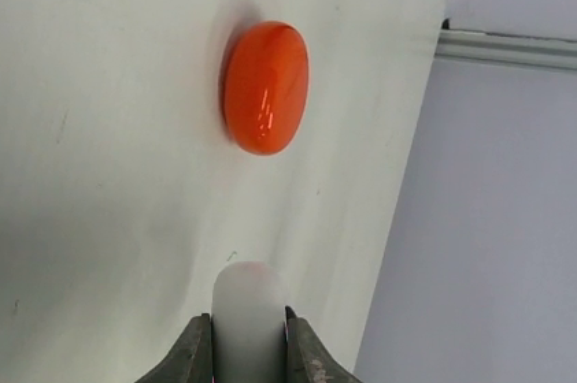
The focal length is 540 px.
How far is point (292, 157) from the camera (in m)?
0.279
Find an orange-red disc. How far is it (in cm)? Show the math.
Position in the image: (267, 69)
Endpoints: (265, 22), (265, 155)
Span in the image = 155 - 22 = 133 px
Physical span ≈ 4.7 cm
Distance = focal length × physical span / span in the image = 540 × 4.7 / 133 = 19.1 cm
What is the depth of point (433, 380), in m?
0.735
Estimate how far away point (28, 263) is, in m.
0.123
